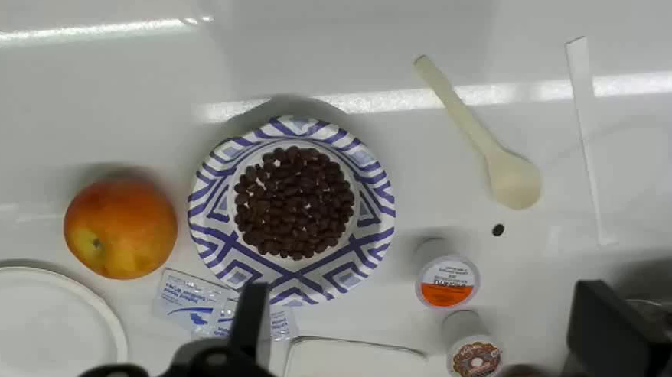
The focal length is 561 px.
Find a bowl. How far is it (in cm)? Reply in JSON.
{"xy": [372, 202], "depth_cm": 41.9}
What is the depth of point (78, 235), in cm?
39.0
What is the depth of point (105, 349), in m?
0.493
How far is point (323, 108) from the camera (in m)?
0.413
